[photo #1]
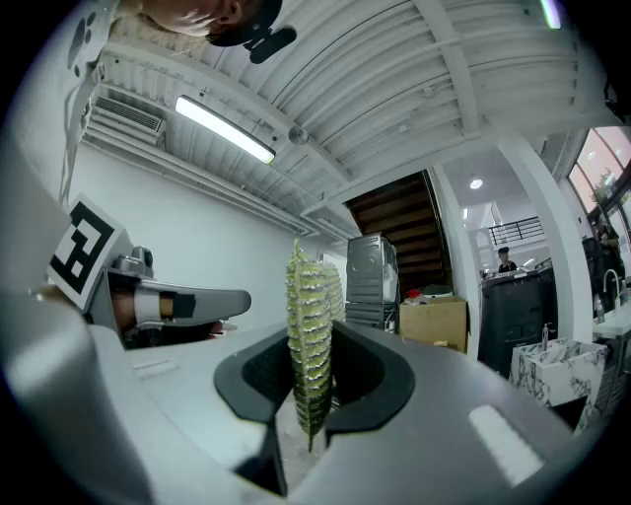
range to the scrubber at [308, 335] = 0.07 m
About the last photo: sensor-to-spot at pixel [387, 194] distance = 2.04 m
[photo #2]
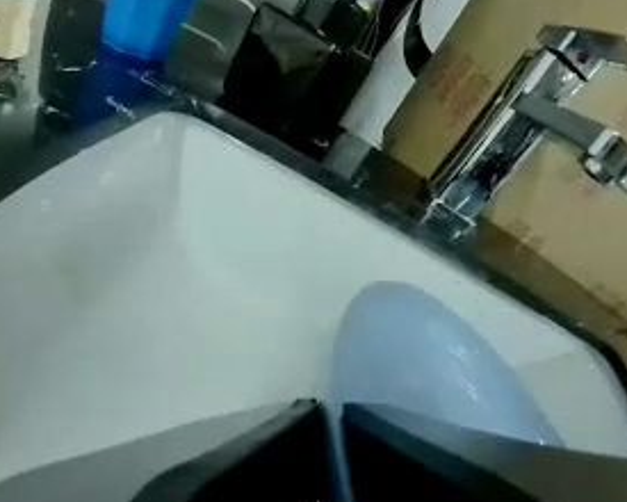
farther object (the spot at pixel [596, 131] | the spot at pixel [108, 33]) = The spot at pixel [108, 33]
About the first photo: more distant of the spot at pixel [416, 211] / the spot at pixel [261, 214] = The spot at pixel [261, 214]
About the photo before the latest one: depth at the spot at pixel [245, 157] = 1.83 m
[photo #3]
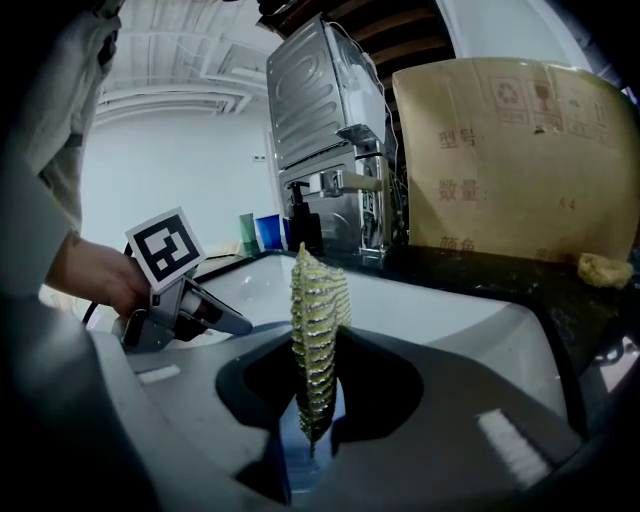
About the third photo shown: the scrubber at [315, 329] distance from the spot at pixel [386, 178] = 0.22 m
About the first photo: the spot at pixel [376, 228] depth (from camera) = 2.50 m
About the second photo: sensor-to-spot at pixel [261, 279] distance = 0.27 m
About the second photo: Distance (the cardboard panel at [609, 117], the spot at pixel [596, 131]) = 0.19 m
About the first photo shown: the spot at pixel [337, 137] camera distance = 1.53 m
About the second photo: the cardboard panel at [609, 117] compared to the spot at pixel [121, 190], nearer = The spot at pixel [121, 190]
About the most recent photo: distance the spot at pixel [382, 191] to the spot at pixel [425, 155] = 0.10 m
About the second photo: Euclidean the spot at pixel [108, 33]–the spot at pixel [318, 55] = 0.14 m
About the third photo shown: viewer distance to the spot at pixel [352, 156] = 0.51 m
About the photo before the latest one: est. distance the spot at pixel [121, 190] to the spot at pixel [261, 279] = 0.12 m
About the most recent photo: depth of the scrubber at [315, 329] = 0.07 m
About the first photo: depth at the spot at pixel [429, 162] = 1.35 m
